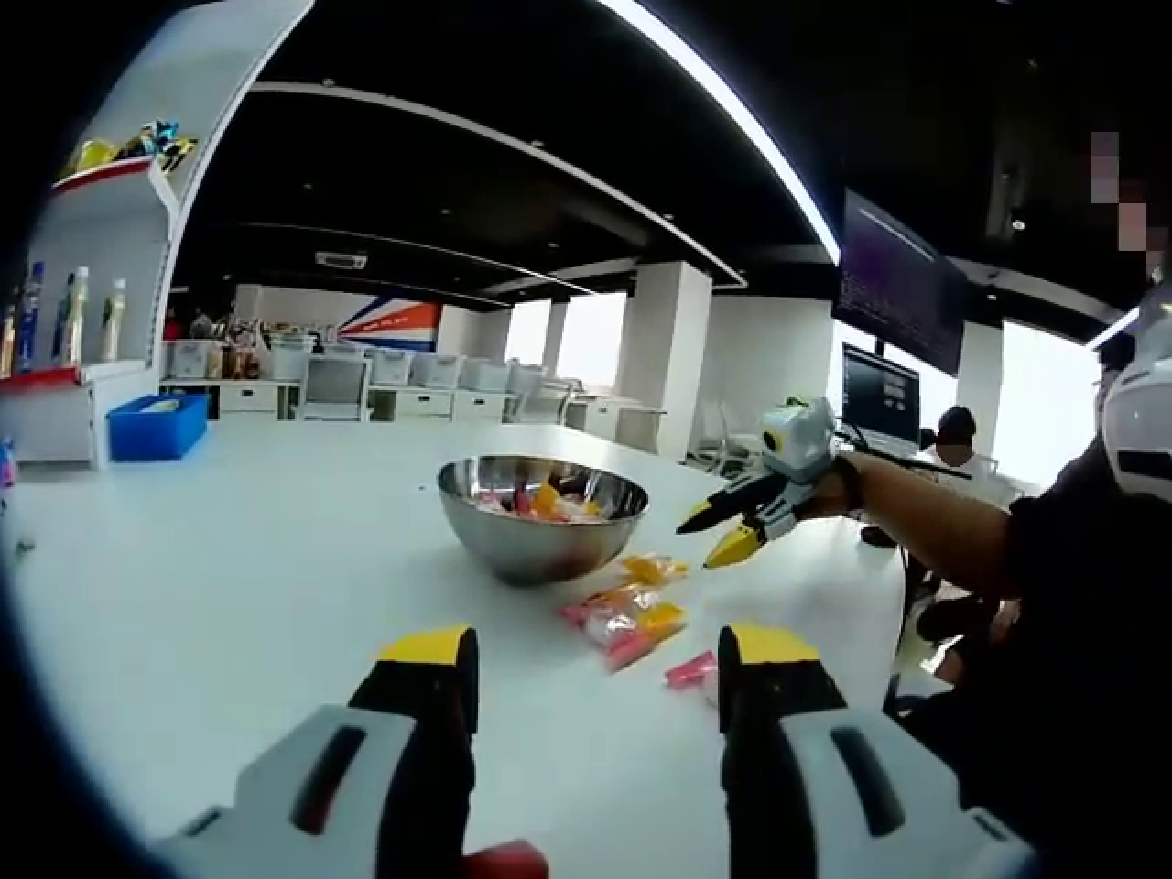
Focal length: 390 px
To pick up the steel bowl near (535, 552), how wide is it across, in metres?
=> 0.154 metres
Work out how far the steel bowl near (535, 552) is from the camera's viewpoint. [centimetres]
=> 27.9 centimetres
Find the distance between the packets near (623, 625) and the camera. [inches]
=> 10.6 inches
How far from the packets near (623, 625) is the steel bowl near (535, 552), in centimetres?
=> 8.7 centimetres
